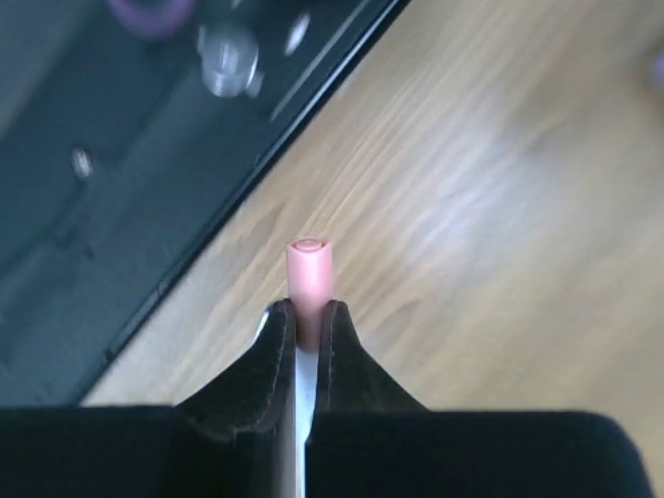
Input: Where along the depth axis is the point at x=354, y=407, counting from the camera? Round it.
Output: 8 cm.
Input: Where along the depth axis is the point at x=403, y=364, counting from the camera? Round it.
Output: 30 cm.
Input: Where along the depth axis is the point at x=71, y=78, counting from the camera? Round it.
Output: 29 cm.
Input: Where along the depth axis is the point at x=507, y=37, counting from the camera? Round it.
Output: 28 cm.
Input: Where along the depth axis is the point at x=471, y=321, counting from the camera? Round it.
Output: 30 cm.
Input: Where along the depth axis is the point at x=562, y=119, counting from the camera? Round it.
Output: 29 cm.
